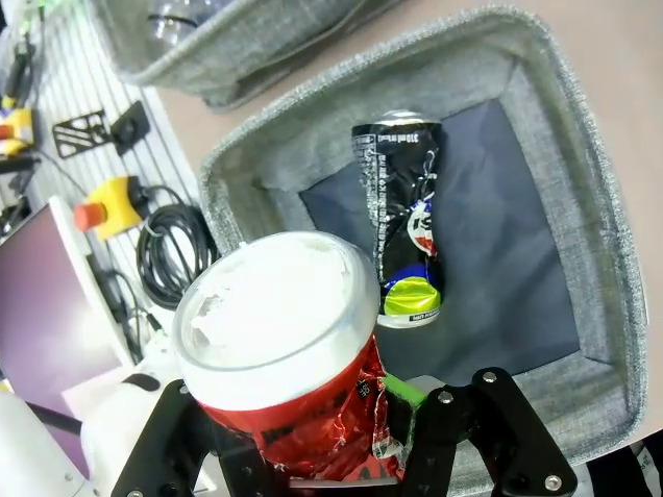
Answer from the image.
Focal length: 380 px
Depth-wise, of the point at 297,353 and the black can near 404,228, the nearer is the point at 297,353.
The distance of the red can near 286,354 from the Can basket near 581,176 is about 20.5 cm.
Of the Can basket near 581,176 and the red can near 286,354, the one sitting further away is the Can basket.
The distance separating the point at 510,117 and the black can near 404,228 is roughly 10.6 cm.
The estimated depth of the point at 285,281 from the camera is 9.8 cm.
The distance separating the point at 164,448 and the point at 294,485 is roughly 3.5 cm.
